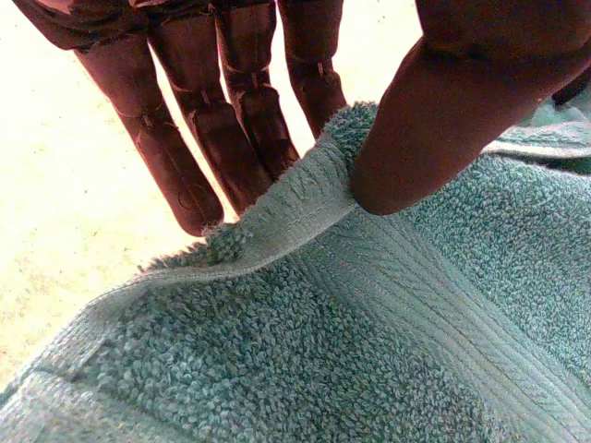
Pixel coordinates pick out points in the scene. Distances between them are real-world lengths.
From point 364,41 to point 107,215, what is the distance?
0.683 m

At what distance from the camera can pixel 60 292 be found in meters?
0.541

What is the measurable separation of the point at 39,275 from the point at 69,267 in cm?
4.0

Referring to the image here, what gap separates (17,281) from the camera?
0.516 meters

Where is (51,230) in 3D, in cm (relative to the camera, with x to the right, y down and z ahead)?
(-36.8, 0.9, 53.9)

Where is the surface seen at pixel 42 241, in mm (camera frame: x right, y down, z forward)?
(-376, 25, 533)

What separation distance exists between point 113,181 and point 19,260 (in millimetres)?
172

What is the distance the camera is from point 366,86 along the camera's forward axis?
2.795 feet

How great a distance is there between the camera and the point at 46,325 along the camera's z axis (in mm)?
531

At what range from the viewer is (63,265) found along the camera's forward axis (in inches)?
21.42

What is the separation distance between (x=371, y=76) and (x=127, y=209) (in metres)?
0.624

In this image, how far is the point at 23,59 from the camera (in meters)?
0.532

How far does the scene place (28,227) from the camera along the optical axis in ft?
1.723

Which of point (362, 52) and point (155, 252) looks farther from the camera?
point (362, 52)

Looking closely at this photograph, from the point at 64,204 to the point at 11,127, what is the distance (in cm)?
12.8

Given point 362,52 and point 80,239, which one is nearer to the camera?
point 80,239

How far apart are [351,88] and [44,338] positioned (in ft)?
2.473

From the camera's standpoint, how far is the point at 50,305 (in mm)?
534

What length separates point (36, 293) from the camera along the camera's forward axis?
527 millimetres

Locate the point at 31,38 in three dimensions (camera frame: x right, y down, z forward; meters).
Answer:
(-0.396, -0.279, 0.538)

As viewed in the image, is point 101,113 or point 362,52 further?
point 362,52
